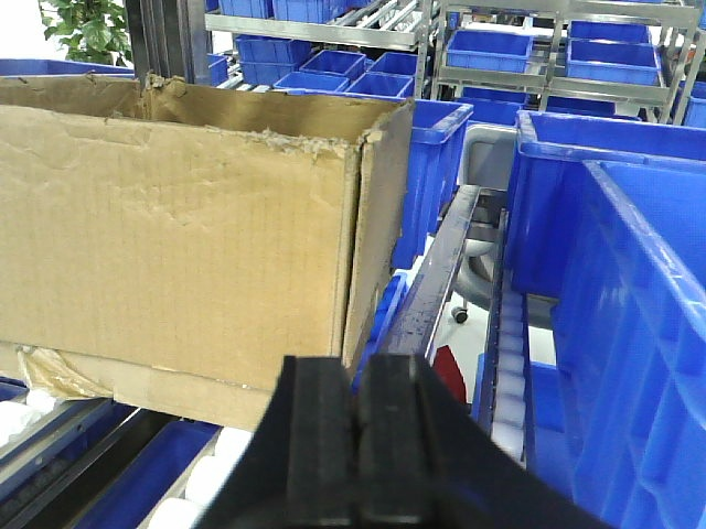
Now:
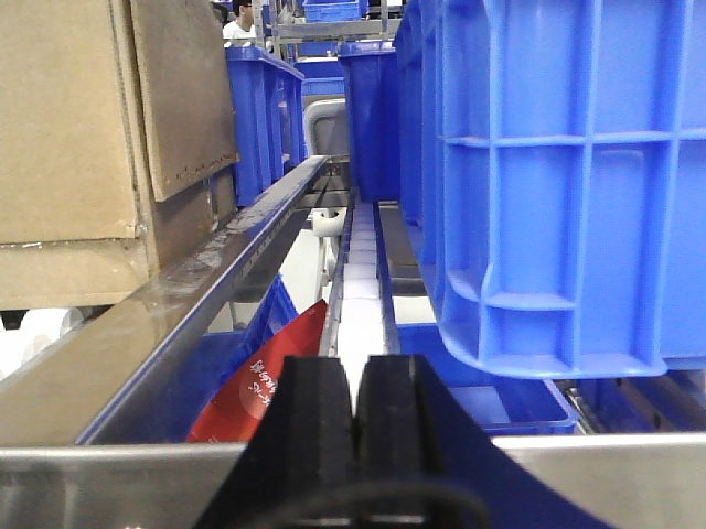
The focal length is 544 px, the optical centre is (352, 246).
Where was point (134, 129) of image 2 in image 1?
[338, 312]
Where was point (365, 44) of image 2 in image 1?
[552, 147]
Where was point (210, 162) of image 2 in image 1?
[382, 270]
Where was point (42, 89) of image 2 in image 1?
[272, 278]
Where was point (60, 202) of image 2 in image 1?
[267, 361]
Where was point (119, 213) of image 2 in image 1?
hidden
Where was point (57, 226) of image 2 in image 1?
[261, 378]
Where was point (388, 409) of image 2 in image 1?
on the gripper
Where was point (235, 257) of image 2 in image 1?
hidden
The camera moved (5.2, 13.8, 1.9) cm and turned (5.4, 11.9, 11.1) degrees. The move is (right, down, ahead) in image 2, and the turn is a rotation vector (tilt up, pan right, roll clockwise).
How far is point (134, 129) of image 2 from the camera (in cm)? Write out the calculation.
Same point in image 1: (338, 312)
Lens distortion: small
Without the rotation = (338, 312) rotated by (-5.4, -11.9, -11.1) degrees = (241, 380)
Shift in y = 380 - 129 = 251 px
Pixels from centre = 380 - 246 = 134 px
Depth = (focal length * move down - pixels from centre * move ahead) / shift = (544 * 13.8 - 134 * 1.9) / 251 = (7507.2 - 254.6) / 251 = 7252.6 / 251 = 28.9 cm
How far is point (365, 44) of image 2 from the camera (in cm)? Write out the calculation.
Same point in image 1: (552, 147)
Lens distortion: small
Without the rotation = (552, 147) rotated by (-5.4, -11.9, -11.1) degrees = (414, 179)
Shift in y = 179 - 44 = 135 px
Pixels from centre = 179 - 246 = -67 px
Depth = (focal length * move down - pixels from centre * move ahead) / shift = (544 * 13.8 - (-67) * 1.9) / 135 = (7507.2 - (-127.3)) / 135 = 7634.5 / 135 = 56.6 cm
